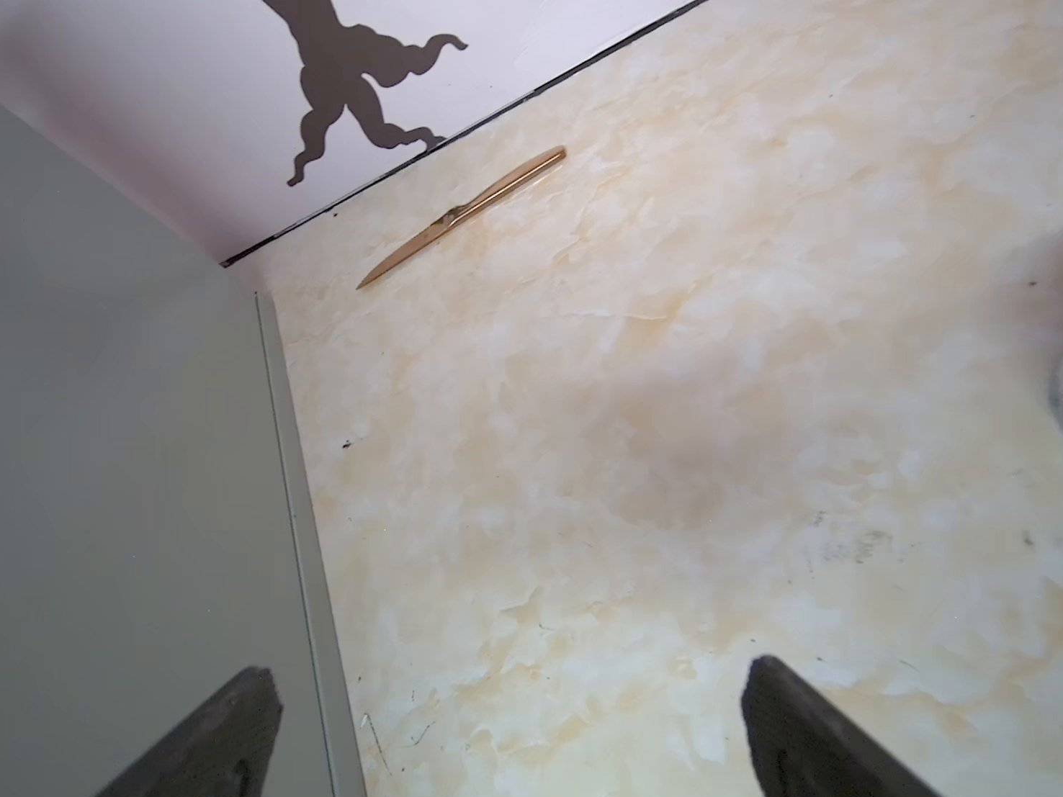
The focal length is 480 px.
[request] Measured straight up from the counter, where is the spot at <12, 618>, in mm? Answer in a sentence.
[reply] The spot at <12, 618> is 165 millimetres above the counter.
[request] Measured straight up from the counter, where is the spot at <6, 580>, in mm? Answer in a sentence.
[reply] Relative to the counter, the height of the spot at <6, 580> is 169 millimetres.
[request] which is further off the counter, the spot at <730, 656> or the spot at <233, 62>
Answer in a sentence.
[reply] Of the spot at <730, 656> and the spot at <233, 62>, the spot at <233, 62> is higher.
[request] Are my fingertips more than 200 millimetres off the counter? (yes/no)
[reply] No.
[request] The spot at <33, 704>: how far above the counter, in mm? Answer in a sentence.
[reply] The spot at <33, 704> is 154 millimetres above the counter.
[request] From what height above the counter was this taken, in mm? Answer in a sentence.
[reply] The lens's height over the counter is 256 millimetres.
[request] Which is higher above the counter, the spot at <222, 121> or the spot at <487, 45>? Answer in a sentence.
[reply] The one that's higher is the spot at <222, 121>.
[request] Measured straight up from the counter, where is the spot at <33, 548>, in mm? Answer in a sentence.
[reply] Relative to the counter, the height of the spot at <33, 548> is 163 millimetres.
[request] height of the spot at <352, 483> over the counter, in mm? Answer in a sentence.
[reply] Relative to the counter, the height of the spot at <352, 483> is 0 millimetres.
